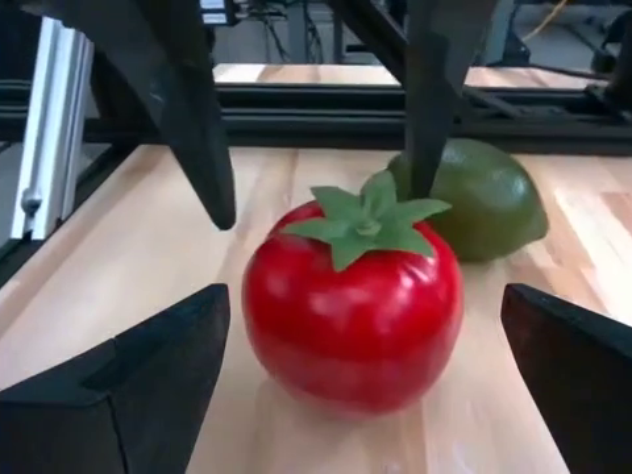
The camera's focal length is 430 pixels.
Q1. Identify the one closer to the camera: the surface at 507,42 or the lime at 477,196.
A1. lime at 477,196

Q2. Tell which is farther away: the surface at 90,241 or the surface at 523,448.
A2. surface at 90,241

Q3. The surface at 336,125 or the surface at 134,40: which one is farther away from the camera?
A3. surface at 336,125

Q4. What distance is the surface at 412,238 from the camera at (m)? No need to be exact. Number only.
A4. 0.12

